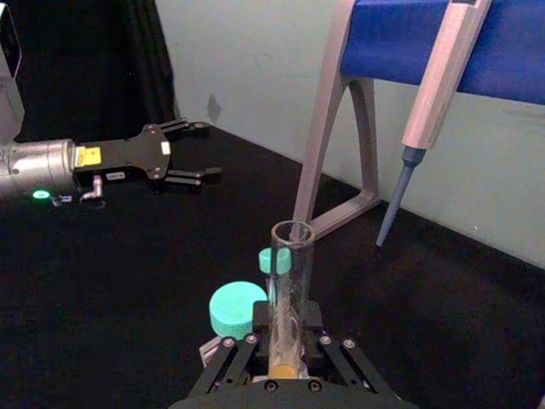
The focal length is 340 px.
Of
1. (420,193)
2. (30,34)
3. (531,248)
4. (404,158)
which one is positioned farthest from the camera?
(30,34)

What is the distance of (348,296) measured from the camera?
353 mm

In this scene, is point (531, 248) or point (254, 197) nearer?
point (531, 248)

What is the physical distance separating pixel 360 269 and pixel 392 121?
0.697 feet

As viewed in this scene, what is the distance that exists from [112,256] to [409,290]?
1.165 feet

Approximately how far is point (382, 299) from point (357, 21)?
0.912 feet

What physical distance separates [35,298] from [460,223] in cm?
51.9

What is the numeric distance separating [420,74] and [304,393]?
0.274 meters

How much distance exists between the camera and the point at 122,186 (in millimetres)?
584

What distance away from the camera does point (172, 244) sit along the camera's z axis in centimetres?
44.2

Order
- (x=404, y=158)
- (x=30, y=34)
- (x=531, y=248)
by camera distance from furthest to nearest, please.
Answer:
1. (x=30, y=34)
2. (x=531, y=248)
3. (x=404, y=158)

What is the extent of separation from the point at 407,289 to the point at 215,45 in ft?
2.057

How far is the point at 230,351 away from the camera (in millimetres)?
130

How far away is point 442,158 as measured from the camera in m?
0.424

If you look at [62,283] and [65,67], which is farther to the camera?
[65,67]

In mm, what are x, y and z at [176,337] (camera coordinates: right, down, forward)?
(-89, 126, 315)

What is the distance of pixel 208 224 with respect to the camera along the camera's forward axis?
18.86 inches

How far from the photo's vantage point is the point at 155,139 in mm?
377

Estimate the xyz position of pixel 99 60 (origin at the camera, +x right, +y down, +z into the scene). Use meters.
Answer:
(-0.441, -0.373, 0.856)

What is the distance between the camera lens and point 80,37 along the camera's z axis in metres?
0.813

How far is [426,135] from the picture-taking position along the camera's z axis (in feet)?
0.854

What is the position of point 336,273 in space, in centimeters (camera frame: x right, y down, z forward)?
(7.6, 7.8, 38.3)

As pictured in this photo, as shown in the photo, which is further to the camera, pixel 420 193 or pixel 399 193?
pixel 420 193
